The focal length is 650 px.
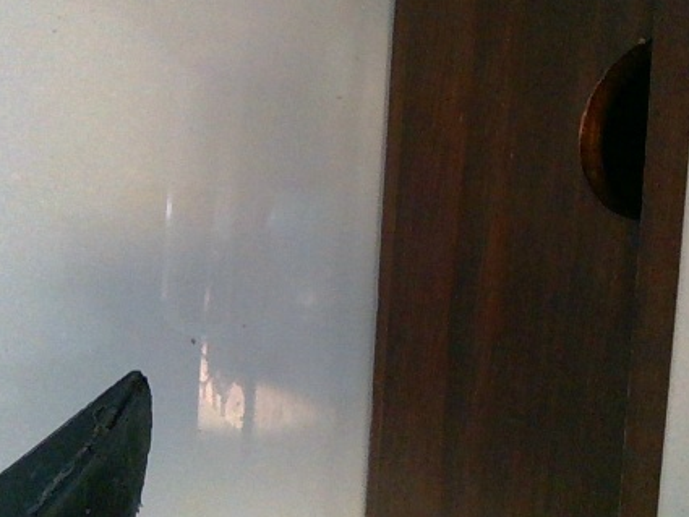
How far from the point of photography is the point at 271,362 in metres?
0.216

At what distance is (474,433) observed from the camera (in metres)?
0.183

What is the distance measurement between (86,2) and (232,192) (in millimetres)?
68

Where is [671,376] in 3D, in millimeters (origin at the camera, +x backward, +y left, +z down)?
(-82, -43, 15)

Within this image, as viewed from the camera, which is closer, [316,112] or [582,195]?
[582,195]

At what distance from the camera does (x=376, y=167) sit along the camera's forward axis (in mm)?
229

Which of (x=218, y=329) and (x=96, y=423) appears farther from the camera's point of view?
(x=218, y=329)

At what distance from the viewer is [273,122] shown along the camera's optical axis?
0.689 feet

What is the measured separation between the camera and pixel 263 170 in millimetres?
210

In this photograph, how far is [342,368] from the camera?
0.229m

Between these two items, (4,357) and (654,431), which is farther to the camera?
(4,357)

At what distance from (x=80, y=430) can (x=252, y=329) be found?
0.126m

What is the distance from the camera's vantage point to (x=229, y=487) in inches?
8.36

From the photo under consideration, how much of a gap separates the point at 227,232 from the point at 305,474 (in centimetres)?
8.8

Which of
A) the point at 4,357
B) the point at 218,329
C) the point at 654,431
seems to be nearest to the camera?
the point at 654,431

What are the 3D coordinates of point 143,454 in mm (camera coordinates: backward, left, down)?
(-101, 31, 30)

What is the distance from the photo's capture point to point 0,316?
0.586 feet

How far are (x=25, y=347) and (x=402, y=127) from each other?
0.433ft

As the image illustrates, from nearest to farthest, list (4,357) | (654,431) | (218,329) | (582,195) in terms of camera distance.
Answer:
(654,431) → (582,195) → (4,357) → (218,329)

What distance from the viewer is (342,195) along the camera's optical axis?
0.223 metres

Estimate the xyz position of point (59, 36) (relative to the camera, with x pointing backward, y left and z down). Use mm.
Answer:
(-180, 79, -62)

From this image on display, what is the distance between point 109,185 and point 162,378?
0.060 meters

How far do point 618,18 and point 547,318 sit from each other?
0.230ft
